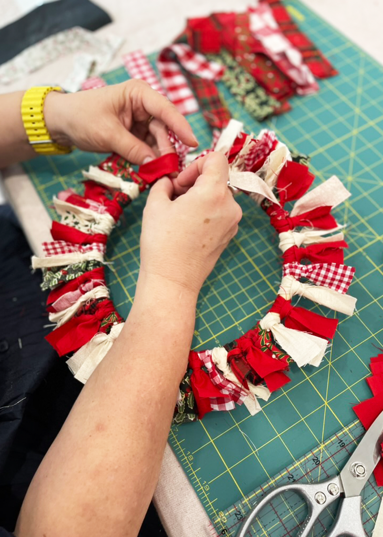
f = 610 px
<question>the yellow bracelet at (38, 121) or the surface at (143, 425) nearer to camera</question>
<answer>the surface at (143, 425)</answer>
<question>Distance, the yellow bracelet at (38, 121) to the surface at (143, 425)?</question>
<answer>roughly 29.9 centimetres</answer>
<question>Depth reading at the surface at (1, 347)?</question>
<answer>roughly 51.9 centimetres</answer>
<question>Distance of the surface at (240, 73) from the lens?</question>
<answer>roughly 66.1 centimetres</answer>
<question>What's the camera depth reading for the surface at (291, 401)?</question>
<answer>roughly 49.6 centimetres</answer>
